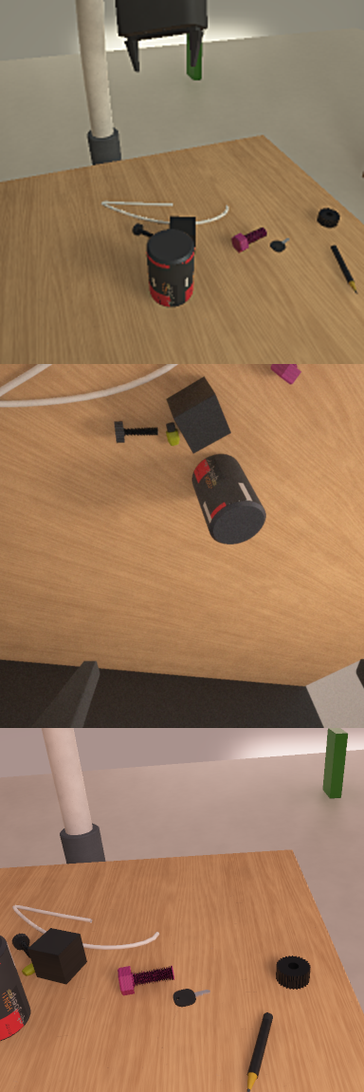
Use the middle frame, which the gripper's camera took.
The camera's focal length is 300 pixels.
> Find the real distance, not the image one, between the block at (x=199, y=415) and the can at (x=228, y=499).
9.8 cm
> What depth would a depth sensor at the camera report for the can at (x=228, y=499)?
35.2 cm
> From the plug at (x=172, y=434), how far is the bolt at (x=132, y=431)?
4.9 cm
